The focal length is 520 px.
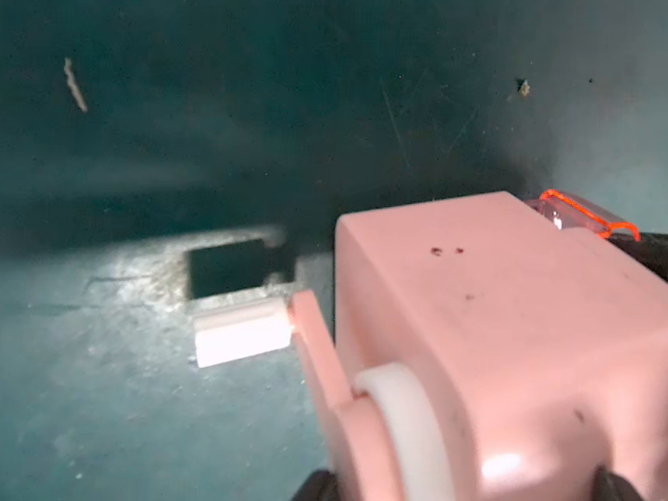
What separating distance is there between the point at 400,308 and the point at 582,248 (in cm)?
4.5

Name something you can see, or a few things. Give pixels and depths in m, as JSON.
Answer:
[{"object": "pink pencil sharpener", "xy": [502, 338], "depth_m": 0.088}]

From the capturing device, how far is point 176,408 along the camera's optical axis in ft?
0.48

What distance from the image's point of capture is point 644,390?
0.08 metres

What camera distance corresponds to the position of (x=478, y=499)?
80mm

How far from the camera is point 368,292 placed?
0.11 metres

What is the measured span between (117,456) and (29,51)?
3.50 inches

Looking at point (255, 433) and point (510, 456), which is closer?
point (510, 456)

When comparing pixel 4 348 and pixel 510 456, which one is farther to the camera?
pixel 4 348

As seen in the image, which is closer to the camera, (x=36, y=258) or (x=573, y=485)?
(x=573, y=485)

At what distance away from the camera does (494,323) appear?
0.298 feet

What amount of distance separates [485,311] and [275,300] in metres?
0.05

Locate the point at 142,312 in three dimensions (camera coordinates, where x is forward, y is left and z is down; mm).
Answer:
(133, 40, 12)

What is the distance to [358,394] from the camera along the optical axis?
0.10 meters

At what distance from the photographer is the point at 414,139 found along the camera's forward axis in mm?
132

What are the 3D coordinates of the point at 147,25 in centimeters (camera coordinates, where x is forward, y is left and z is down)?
(10.8, 3.3, -4.0)

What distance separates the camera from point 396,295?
0.329 feet

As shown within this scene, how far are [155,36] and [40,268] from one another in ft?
0.16
